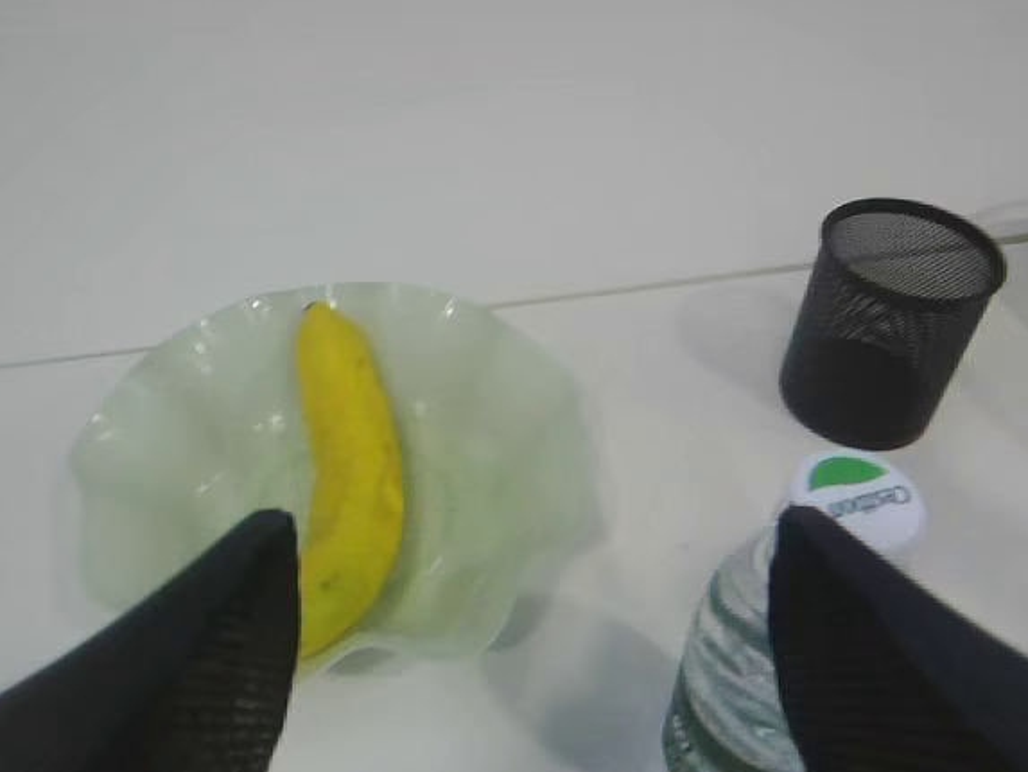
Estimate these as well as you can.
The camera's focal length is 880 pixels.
Operator: The bottle at pixel (725, 740) and the banana: which one is nearer to the camera?
A: the bottle
B: the banana
Robot: A: the bottle
Operator: Set the gripper width for the banana: how wide is it?
A: 2 cm
B: 4 cm
Robot: B: 4 cm
